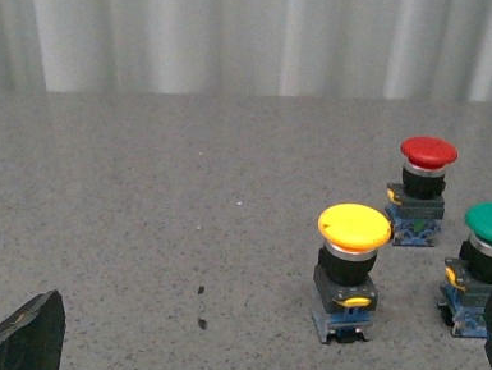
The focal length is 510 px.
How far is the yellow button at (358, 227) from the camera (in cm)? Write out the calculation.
Actual size ≈ 3.8 cm
Edges: (318, 227), (390, 227)
Apparent size = 390 - 318 = 72 px
Depth = focal length × actual size / apparent size = 510 × 3.8 / 72 = 26.9 cm
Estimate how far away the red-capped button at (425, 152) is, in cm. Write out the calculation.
Actual size ≈ 3.6 cm
Edges: (403, 152), (456, 152)
Apparent size = 456 - 403 = 53 px
Depth = focal length × actual size / apparent size = 510 × 3.6 / 53 = 34.6 cm
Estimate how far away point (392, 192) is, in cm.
38.2
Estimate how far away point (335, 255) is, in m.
0.27
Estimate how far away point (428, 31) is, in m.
0.65
